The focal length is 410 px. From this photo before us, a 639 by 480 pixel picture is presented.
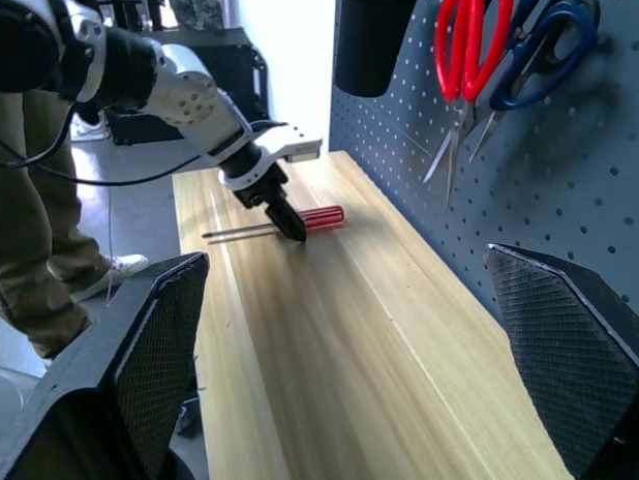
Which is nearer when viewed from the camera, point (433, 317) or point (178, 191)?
point (433, 317)

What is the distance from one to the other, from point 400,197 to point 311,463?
14.96 inches

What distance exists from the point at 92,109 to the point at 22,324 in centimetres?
81.4

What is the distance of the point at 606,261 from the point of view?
29.6cm

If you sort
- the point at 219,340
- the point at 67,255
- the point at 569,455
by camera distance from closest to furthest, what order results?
the point at 569,455 < the point at 219,340 < the point at 67,255

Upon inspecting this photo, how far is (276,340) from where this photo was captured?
1.272 ft

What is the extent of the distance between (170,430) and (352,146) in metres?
0.673

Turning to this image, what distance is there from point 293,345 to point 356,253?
156mm

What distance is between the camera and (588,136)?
0.285 metres

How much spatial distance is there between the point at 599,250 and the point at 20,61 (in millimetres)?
413

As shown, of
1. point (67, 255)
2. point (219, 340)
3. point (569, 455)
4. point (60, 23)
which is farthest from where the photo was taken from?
point (67, 255)

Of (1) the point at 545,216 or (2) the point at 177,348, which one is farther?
(1) the point at 545,216

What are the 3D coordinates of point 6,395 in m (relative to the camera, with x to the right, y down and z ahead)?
(-0.241, 0.120, 0.305)

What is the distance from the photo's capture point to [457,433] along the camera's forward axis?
0.318m

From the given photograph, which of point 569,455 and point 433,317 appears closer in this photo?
point 569,455

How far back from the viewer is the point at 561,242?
12.99 inches

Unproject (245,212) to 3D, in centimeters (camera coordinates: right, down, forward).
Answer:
(-10.2, -3.8, 56.0)

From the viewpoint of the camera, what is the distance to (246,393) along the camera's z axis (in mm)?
343

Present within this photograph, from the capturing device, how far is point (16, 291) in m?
0.849

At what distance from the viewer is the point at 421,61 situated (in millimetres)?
457

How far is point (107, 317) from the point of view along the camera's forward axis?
6.7 cm

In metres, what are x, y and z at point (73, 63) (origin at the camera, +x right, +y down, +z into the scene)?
(-0.171, -0.123, 0.275)

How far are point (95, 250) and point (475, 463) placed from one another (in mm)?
1096
